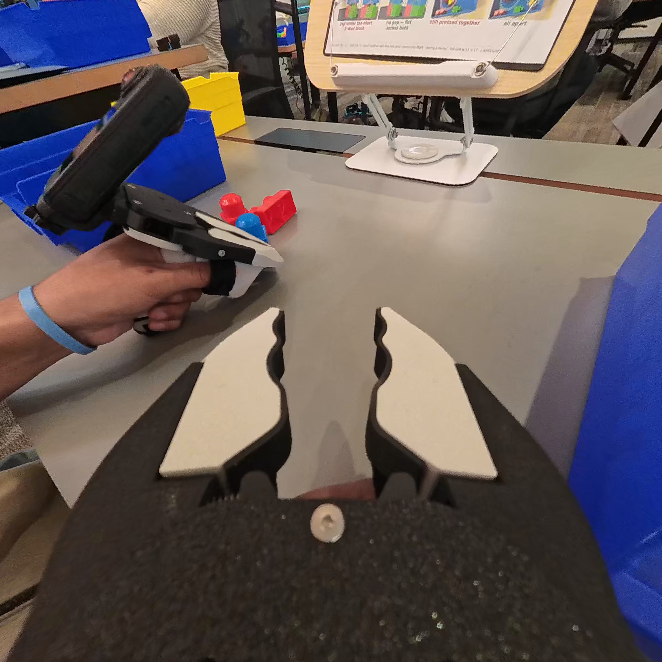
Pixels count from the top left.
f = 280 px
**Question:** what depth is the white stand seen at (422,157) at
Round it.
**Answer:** 0.47 metres

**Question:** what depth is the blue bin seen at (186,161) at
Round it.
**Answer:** 0.44 metres

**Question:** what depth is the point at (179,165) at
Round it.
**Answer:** 0.44 metres

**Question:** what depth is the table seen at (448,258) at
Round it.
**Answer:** 0.31 metres

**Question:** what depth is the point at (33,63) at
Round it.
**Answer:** 0.64 metres

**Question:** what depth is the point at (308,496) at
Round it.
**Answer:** 0.18 metres

